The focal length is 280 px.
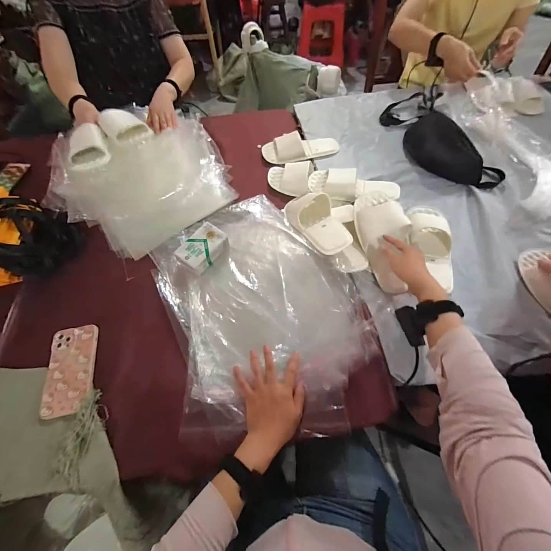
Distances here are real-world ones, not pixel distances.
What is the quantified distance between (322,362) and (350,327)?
8.4 cm

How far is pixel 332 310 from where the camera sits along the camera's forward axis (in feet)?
1.77

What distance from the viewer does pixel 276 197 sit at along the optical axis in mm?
737

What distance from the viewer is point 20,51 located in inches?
66.88

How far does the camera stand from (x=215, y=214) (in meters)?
0.69

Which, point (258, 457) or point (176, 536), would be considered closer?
point (176, 536)

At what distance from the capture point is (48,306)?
1.861 ft

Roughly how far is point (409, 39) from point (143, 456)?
4.162ft

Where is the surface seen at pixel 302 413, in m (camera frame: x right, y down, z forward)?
(0.046, 0.232, 0.470)

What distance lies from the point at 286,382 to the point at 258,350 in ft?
0.26

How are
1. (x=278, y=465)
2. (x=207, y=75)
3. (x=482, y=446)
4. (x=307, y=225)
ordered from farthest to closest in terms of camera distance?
1. (x=207, y=75)
2. (x=307, y=225)
3. (x=278, y=465)
4. (x=482, y=446)

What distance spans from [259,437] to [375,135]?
33.60 inches

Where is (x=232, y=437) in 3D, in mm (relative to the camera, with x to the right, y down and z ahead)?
(-71, 268, 461)

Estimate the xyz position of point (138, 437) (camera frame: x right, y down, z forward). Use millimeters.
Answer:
(-233, 276, 473)

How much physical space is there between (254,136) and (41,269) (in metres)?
0.70

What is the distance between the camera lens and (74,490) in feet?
1.40

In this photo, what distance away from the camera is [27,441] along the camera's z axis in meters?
0.46

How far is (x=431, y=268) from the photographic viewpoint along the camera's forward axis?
1.958 feet

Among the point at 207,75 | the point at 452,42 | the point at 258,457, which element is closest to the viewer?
the point at 258,457

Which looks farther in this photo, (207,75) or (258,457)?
(207,75)

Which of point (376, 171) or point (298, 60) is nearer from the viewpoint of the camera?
point (376, 171)

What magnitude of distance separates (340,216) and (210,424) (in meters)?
0.49

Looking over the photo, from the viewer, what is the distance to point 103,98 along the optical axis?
35.30 inches
